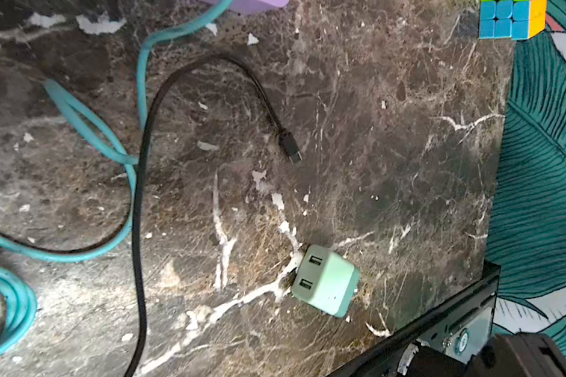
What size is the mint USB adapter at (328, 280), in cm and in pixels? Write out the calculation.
True size ≈ 4.9 cm
Endpoints: (297, 267), (355, 292)
Apparent size = sqrt((355 - 297)^2 + (292 - 267)^2) = 63 px
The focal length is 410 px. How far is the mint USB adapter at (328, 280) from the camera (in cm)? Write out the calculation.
Depth = focal length * true size / apparent size = 410 * 4.9 / 63 = 31.9 cm
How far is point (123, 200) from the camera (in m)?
0.202
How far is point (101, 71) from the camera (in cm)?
18.5
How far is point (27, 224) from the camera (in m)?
0.174
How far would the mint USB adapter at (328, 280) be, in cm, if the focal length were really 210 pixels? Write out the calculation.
Depth = focal length * true size / apparent size = 210 * 4.9 / 63 = 16.3 cm
